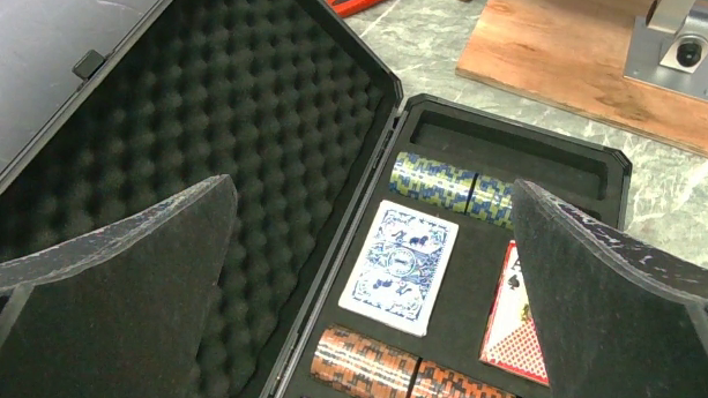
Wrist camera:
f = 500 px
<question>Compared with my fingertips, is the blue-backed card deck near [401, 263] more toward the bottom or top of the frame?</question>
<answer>bottom</answer>
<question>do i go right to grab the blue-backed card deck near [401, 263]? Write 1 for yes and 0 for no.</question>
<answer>1</answer>
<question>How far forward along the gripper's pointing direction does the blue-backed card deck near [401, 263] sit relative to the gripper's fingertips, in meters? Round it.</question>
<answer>0.08</answer>
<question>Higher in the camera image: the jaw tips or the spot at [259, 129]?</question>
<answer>the spot at [259, 129]</answer>
